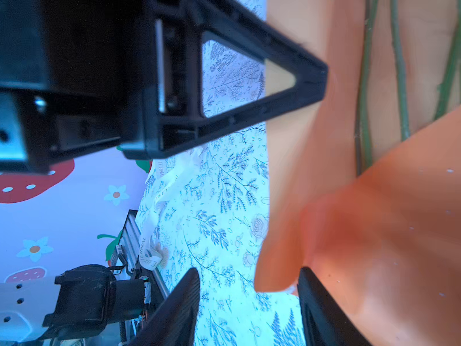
The side of the gripper that the green stem seen at column 397, row 47 is on is the right.
To point straight at the green stem seen at column 397, row 47, the robot's hand shifts in its camera picture up.
The approach depth from the fingertips to the green stem seen at column 397, row 47 is about 13.4 cm.
